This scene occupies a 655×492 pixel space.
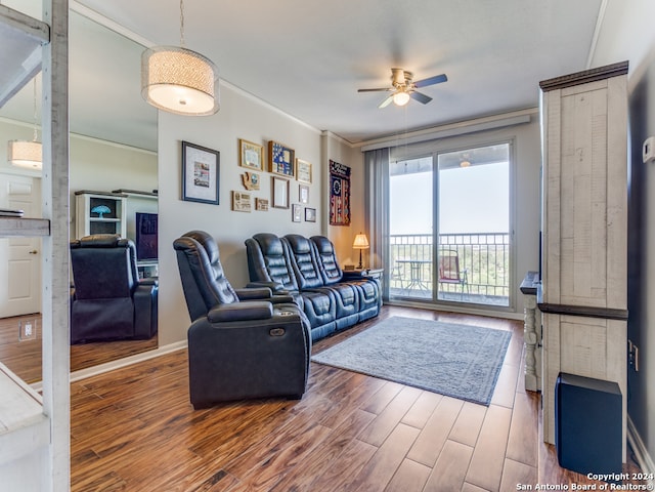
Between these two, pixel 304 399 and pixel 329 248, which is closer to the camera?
pixel 304 399

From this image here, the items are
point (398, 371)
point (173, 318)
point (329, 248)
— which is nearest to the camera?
point (398, 371)

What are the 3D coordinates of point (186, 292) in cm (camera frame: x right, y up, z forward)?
(-99, -33, 225)

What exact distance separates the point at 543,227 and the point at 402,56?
2290mm

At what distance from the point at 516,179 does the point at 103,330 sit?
208 inches

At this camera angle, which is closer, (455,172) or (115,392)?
(115,392)

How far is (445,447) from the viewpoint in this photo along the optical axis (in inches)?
66.3

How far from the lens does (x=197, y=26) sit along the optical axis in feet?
8.79

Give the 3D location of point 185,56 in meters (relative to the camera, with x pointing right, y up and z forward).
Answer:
(-0.83, 1.10, 1.86)

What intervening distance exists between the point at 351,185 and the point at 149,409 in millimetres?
4853

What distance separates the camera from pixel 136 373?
8.54 feet

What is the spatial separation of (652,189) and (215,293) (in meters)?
2.50

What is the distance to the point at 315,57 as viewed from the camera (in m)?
3.17

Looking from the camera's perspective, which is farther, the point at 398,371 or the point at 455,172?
the point at 455,172

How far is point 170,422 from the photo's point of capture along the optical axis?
6.22 ft

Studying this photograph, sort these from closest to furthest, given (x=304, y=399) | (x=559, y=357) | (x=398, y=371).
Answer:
(x=559, y=357) → (x=304, y=399) → (x=398, y=371)

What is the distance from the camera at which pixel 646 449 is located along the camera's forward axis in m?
1.48

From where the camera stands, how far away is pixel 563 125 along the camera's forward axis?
5.43ft

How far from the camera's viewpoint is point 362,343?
3348 millimetres

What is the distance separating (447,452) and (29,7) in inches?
148

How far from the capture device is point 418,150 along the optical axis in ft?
17.8

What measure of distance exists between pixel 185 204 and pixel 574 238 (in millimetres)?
3173

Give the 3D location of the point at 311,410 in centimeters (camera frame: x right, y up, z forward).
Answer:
(-10, -105, 204)
